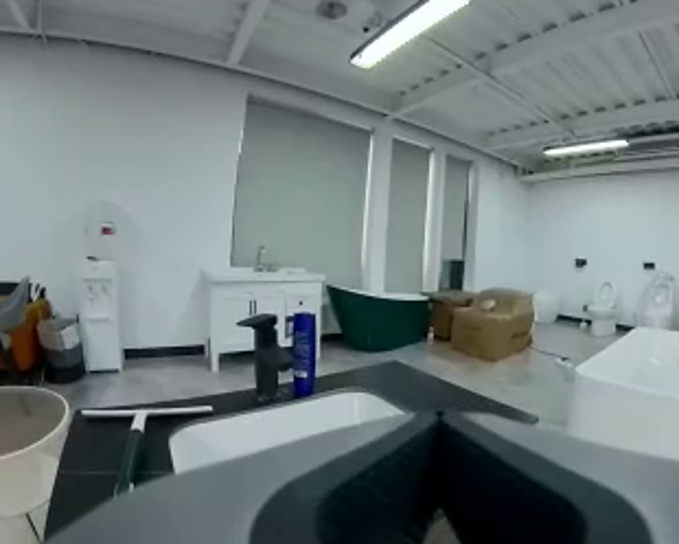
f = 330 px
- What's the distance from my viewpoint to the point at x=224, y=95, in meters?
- 2.951 m
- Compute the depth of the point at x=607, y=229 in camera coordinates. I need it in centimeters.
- 389.5 cm
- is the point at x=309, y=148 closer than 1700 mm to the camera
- Nope
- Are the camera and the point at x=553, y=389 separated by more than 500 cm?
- Nope
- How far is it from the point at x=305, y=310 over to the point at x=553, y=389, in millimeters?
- 2233 mm
